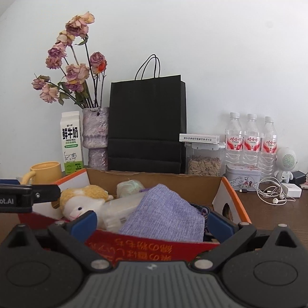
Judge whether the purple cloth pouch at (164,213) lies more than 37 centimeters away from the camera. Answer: No
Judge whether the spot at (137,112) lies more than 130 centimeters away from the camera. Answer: No
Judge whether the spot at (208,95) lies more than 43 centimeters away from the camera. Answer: Yes
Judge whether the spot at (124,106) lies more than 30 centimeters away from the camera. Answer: Yes
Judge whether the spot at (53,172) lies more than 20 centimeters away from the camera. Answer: Yes
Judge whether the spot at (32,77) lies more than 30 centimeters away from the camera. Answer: Yes
